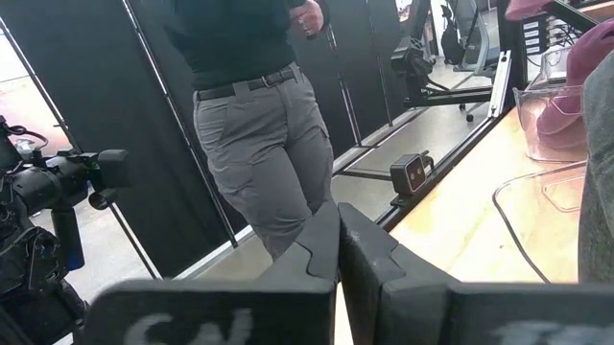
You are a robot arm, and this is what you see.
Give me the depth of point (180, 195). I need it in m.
2.151

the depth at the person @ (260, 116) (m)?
0.731

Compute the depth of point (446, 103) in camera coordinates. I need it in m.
0.889

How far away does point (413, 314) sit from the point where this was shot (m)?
0.048

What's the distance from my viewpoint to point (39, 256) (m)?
0.386

